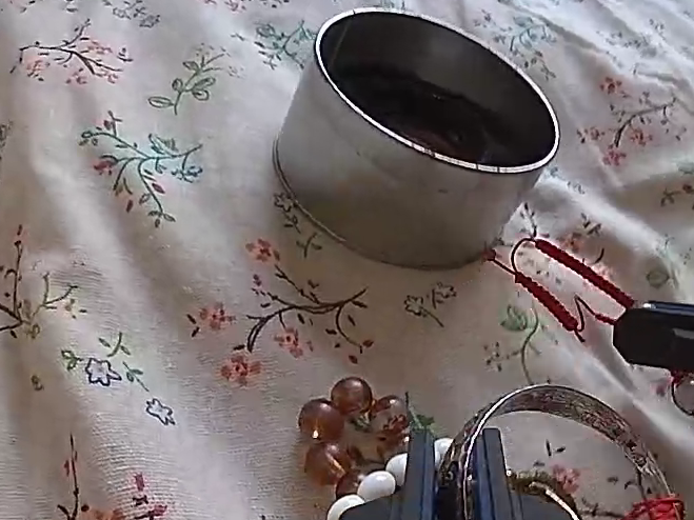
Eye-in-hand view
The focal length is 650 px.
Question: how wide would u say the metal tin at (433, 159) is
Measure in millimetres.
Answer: ~85 millimetres

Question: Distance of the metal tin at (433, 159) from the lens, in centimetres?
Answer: ~19.7 centimetres

